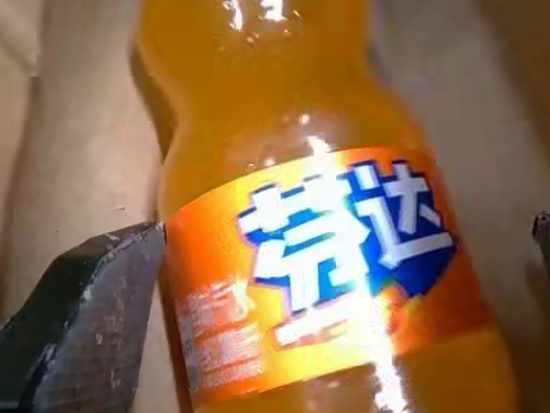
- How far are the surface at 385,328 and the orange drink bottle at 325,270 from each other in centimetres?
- Around 1.3 cm, point to point.
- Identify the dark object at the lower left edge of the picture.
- It appears to be a finger of the gripper.
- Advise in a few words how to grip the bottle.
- Grip its sides gently, without squeezing hard.
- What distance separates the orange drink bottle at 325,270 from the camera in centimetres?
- That's 8.7 cm.
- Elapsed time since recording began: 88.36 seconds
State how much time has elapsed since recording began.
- 88.36 seconds have elapsed since recording began.
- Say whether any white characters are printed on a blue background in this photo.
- Yes, there are white characters on a blue background.
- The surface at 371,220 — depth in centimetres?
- That's 9.0 cm.
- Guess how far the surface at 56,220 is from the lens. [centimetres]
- Maybe 12.0 cm.
